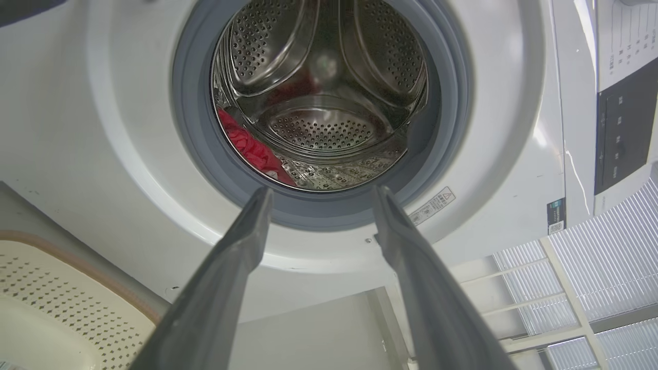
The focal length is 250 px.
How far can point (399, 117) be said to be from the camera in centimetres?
69.5

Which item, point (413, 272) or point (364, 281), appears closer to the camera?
point (413, 272)

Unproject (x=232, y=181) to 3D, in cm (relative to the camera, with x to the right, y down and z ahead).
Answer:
(-13.3, 0.4, 35.5)

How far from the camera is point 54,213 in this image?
1.245 feet

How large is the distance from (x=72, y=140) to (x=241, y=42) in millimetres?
427

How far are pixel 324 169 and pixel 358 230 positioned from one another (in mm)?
346

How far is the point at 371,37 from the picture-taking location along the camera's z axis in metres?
0.578

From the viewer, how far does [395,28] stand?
55.0 centimetres

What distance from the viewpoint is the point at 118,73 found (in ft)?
0.907

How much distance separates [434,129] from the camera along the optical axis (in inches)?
12.53

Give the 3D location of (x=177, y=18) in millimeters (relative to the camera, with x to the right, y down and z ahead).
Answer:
(-150, -159, 248)

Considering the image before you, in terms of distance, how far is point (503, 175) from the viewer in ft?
1.030

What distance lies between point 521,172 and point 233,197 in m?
0.379

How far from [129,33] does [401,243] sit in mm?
335

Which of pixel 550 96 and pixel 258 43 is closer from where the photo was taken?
pixel 550 96

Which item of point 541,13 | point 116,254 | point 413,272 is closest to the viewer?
point 413,272

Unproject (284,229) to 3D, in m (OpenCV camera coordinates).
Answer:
(-0.067, 0.082, 0.402)

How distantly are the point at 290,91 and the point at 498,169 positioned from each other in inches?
20.01

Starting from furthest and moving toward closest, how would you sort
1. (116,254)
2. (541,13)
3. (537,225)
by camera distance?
(116,254) > (537,225) > (541,13)

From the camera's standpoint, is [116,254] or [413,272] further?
[116,254]

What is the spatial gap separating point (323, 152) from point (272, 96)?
0.213 meters

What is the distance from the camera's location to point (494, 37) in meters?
0.244

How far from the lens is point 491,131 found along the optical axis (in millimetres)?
297
